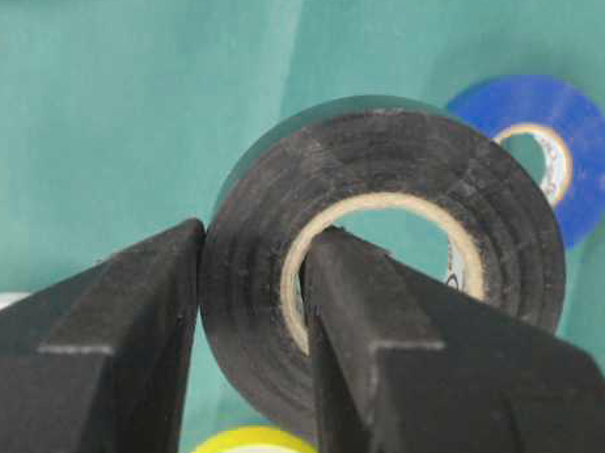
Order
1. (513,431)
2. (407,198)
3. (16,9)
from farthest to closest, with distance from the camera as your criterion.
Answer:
(16,9), (407,198), (513,431)

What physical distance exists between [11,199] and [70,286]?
0.763 ft

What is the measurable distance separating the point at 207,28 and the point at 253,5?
2.0 cm

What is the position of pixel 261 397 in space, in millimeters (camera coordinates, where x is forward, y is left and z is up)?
(160, 8, -32)

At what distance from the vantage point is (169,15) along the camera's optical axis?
0.321m

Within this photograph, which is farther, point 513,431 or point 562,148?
point 562,148

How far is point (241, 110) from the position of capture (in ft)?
1.091

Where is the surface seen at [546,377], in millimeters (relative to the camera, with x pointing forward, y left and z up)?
(84, -24, -15)

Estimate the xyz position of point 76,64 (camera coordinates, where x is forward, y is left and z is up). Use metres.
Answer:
(0.320, 0.086, 0.062)

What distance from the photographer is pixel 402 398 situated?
8.2cm

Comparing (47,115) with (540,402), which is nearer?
(540,402)

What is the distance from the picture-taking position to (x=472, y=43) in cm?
34.0

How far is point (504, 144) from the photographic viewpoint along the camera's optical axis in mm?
350

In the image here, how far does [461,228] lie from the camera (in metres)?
0.149

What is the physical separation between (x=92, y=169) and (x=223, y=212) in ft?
0.644

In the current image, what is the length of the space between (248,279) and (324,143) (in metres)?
0.028

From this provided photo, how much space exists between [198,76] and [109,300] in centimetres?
23.3

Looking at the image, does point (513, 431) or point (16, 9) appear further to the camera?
point (16, 9)

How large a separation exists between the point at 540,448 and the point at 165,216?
27.1cm

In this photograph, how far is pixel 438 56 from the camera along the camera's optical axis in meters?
0.339

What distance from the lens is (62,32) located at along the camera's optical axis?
0.317 metres

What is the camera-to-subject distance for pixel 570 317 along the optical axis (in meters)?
0.372

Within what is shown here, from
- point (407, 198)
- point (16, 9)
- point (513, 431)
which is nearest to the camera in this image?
point (513, 431)
